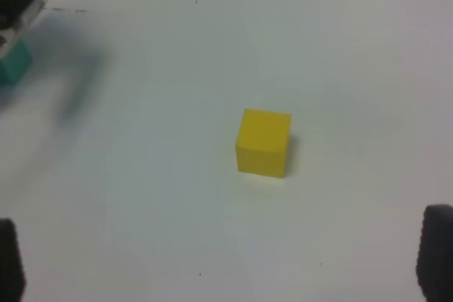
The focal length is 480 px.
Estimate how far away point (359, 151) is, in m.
0.414
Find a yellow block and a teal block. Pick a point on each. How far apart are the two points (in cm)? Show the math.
Yellow block: at (265, 130), depth ≈ 39.2 cm
Teal block: at (5, 71), depth ≈ 48.5 cm
Offset in the image plane ≈ 25.3 cm
Depth offset = 48.5 - 39.2 = 9.3 cm
Straight-line distance = √(offset in the image plane² + depth offset²) = √(25.3² + 9.3²) = 27.0 cm
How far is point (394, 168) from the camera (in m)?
0.400
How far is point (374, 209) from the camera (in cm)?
37.9
